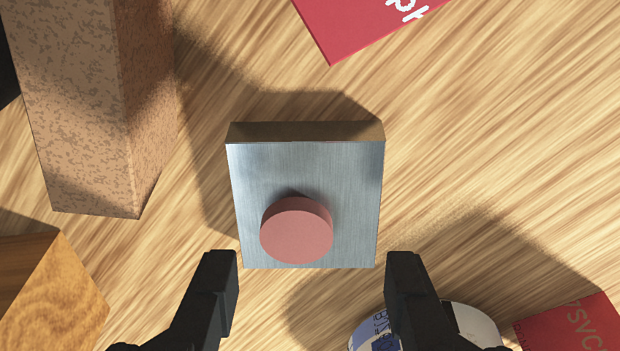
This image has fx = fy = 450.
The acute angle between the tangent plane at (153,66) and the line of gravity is 0°.
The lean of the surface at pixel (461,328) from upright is 0°.
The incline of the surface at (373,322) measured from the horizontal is 90°.
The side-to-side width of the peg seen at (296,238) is 0.030 m.
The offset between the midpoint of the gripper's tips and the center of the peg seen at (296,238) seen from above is 0.008 m.
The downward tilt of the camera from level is 54°.
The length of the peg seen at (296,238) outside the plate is 0.008 m.
